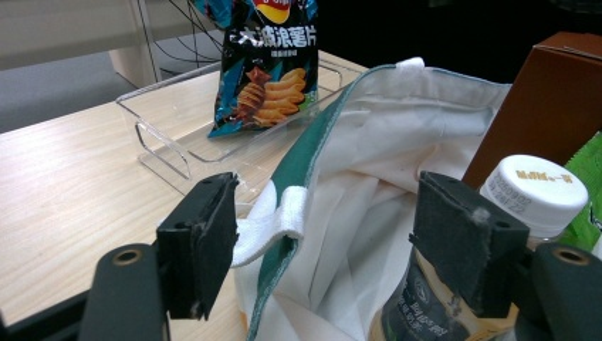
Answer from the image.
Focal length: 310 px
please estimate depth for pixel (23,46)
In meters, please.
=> Approx. 1.171 m
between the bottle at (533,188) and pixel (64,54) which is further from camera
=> Pixel (64,54)
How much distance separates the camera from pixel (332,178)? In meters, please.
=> Approx. 0.332 m
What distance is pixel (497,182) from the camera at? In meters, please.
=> Approx. 0.118 m
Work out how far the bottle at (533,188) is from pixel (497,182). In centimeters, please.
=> Approx. 1.1 cm
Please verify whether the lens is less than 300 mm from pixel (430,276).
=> Yes
